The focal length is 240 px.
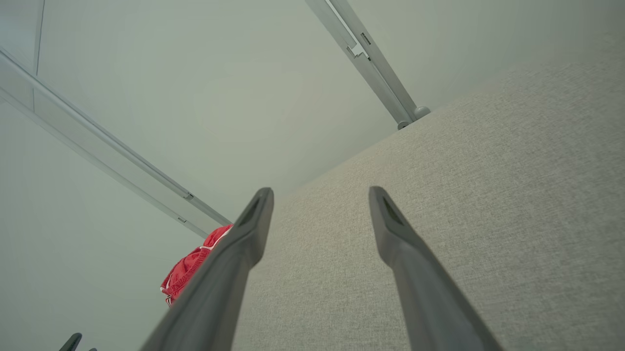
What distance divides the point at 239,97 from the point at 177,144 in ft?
1.302

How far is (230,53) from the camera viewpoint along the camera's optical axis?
70.8 cm

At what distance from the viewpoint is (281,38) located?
65.1cm

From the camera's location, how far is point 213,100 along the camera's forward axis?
0.822 metres

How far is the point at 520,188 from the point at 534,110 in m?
0.105

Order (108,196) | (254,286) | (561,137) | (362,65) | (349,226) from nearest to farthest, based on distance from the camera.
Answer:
(561,137)
(349,226)
(254,286)
(362,65)
(108,196)

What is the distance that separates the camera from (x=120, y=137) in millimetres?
1045

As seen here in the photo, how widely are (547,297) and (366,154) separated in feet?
1.091

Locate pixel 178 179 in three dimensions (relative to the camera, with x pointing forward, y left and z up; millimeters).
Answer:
(1139, 636, -21)

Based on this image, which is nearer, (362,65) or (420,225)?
(420,225)

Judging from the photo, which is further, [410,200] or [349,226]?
[349,226]

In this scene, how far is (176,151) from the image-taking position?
40.32 inches

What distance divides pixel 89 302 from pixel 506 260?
1132mm

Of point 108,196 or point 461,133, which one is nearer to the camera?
point 461,133

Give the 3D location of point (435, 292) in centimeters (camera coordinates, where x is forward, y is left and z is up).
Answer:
(6.3, -3.3, -3.1)

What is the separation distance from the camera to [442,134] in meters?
0.328

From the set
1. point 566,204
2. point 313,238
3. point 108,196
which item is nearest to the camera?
point 566,204

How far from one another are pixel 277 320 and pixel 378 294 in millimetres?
153

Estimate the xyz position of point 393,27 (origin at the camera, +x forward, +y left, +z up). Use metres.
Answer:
(0.587, -0.201, 0.367)

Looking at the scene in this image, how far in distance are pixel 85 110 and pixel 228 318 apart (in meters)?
1.356

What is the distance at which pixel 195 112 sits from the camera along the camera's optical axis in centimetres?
87.1

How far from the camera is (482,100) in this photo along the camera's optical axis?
327mm

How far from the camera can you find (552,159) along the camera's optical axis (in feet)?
0.652
